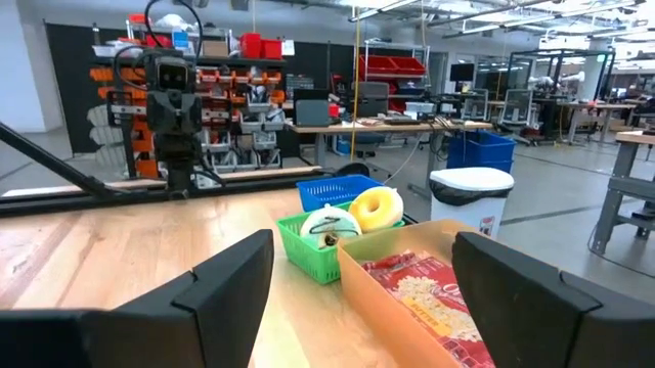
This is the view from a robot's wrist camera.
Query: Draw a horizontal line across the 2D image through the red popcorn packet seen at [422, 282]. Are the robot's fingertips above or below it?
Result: Above
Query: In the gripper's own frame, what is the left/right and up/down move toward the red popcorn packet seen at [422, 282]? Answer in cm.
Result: 9.3 cm right, then 17.5 cm down
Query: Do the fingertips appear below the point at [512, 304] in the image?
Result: No
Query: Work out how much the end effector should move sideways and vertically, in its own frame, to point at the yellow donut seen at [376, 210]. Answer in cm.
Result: 5.7 cm right, then 14.7 cm down
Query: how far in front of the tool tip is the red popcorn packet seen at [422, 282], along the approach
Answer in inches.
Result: Around 8.4 in
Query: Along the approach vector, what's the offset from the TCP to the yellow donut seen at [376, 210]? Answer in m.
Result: Around 0.346 m
